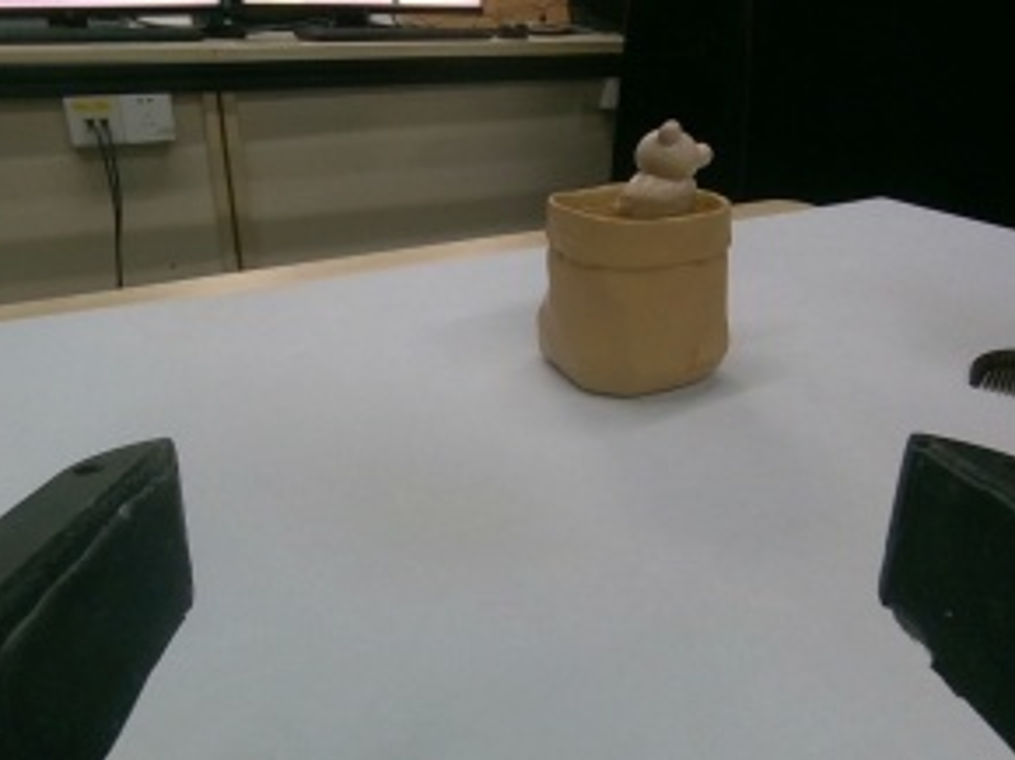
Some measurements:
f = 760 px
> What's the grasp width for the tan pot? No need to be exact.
roughly 7 cm
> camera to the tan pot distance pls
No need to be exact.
roughly 31 cm
